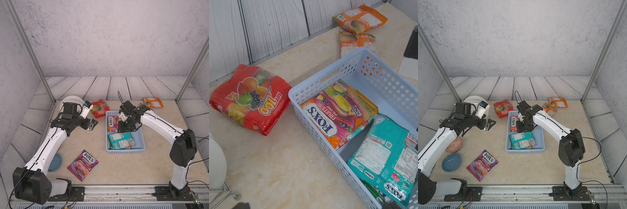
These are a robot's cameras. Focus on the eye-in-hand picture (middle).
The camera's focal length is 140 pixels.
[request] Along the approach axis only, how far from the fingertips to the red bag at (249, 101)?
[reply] 0.26 meters
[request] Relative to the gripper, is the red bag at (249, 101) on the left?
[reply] yes
